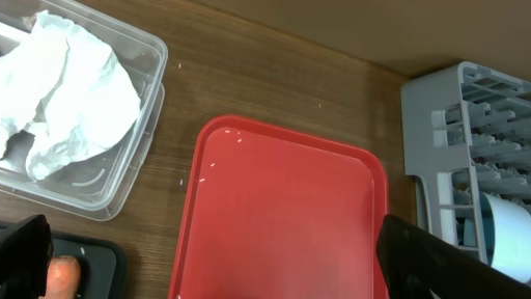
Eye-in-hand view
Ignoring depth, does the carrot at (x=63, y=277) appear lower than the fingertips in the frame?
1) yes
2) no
1
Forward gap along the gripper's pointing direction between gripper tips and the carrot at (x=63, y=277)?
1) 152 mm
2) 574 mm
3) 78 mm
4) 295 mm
1
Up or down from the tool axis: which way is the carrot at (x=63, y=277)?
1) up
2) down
2
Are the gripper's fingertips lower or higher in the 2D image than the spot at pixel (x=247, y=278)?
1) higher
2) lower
1
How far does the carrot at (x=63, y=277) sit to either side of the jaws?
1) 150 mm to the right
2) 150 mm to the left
2
